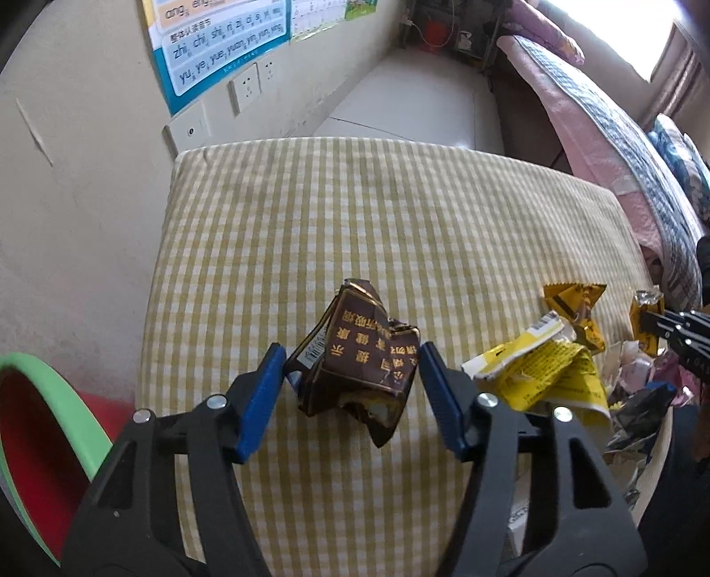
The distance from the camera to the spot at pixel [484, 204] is 19.3 cm.
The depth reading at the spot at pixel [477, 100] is 117.7 cm.
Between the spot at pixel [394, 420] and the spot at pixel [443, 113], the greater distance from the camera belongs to the spot at pixel [443, 113].
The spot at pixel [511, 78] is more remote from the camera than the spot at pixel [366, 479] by 94.3 cm.
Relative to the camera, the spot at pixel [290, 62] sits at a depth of 52.7 cm.
